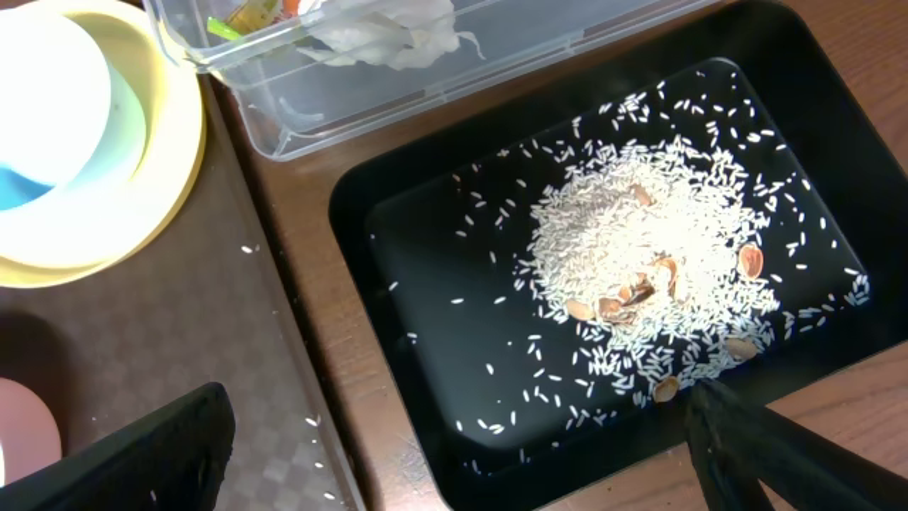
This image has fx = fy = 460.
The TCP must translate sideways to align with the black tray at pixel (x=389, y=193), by 3.7cm left.
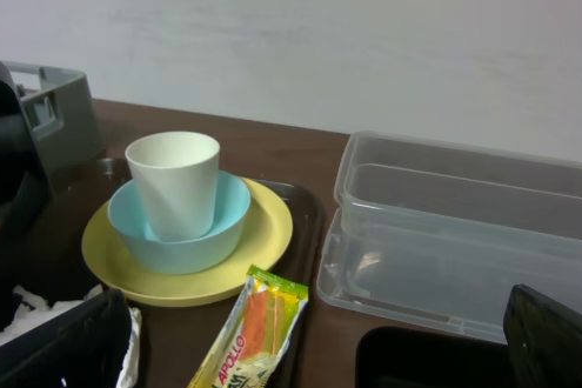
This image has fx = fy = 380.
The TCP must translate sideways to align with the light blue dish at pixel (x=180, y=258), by 10.2cm left.
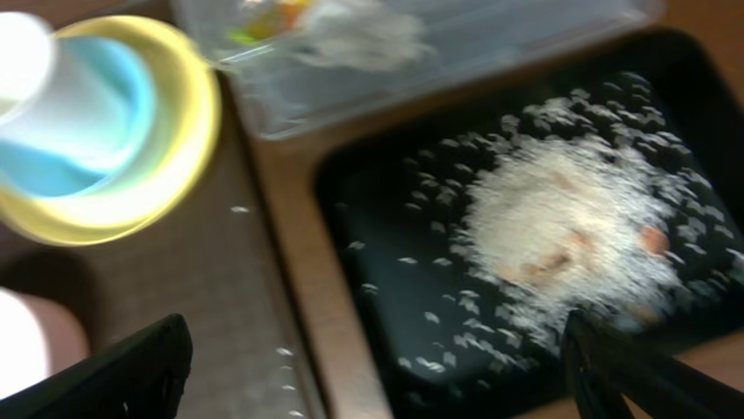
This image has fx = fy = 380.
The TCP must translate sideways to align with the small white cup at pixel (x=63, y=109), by 18.7cm left.
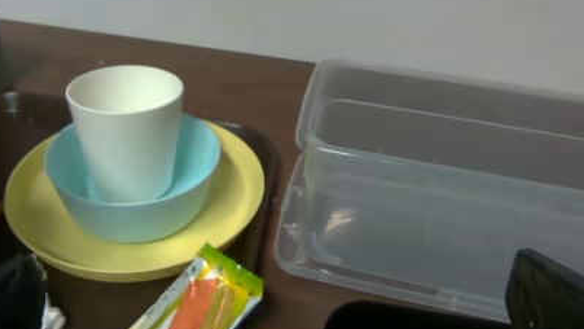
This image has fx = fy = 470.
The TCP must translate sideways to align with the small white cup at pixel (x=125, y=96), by 10.3cm left.
